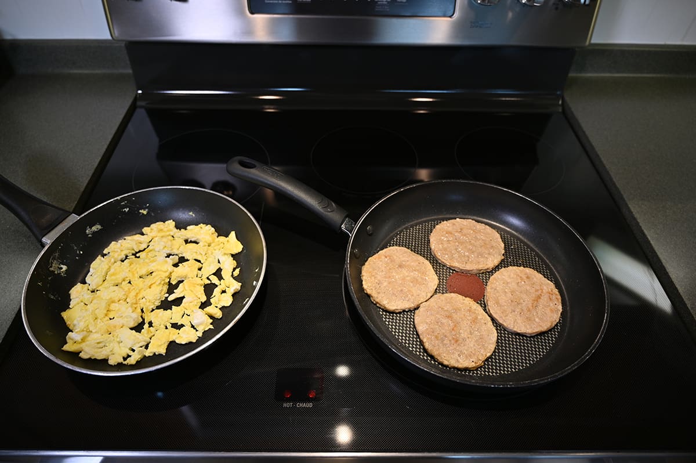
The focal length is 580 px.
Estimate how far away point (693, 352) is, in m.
0.61
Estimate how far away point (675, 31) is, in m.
0.88
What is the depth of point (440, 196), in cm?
75.3
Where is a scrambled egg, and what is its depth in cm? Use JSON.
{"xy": [143, 288], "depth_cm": 64.3}
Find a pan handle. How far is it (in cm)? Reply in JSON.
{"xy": [291, 191], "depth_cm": 67.8}
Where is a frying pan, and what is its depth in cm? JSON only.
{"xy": [522, 248], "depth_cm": 71.6}
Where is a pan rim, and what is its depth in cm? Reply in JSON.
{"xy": [439, 369], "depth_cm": 59.1}
